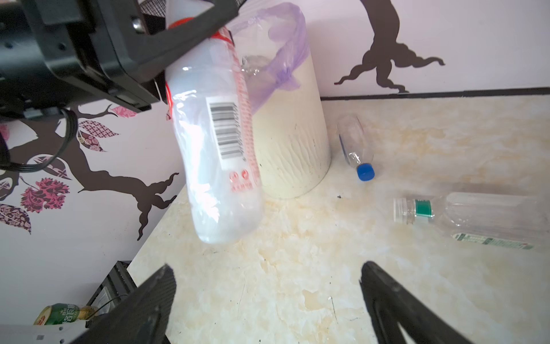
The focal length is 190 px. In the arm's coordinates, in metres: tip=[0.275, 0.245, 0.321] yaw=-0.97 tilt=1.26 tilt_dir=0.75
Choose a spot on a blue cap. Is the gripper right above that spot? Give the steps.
Blue cap: pixel (365, 171)
Going straight down, the gripper lands at: (353, 329)
Offset right in the image ≈ 0.100 m
Offset up in the image ≈ 0.224 m
Image right, in the arm's axes = (cos(yaw), sin(yaw)) = (cos(-0.97), sin(-0.97)) = (0.565, -0.825)
Image up, in the arm's axes = (-sin(yaw), cos(yaw)) = (0.825, 0.565)
Move = offset right · image right + offset up · image up = 0.100 · (0.565, -0.825) + 0.224 · (0.825, 0.565) = (0.241, 0.044) m
Goal = tip + move = (0.275, 0.245) + (0.241, 0.044) = (0.516, 0.289) m
Length of the move = √(0.241² + 0.044²) = 0.245 m
Lined up (within 0.02 m)? 0.245 ≥ 0.02, so no
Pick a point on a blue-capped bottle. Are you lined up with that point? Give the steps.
Blue-capped bottle: pixel (356, 147)
Going straight down, the gripper lands at: (353, 329)
Offset right in the image ≈ 0.101 m
Offset up in the image ≈ 0.274 m
Image right, in the arm's axes = (cos(yaw), sin(yaw)) = (cos(-0.97), sin(-0.97)) = (0.565, -0.825)
Image up, in the arm's axes = (-sin(yaw), cos(yaw)) = (0.825, 0.565)
Move = offset right · image right + offset up · image up = 0.101 · (0.565, -0.825) + 0.274 · (0.825, 0.565) = (0.283, 0.071) m
Goal = tip + move = (0.275, 0.245) + (0.283, 0.071) = (0.558, 0.316) m
Length of the move = √(0.283² + 0.071²) = 0.292 m
Lined up (within 0.02 m)? 0.292 ≥ 0.02, so no
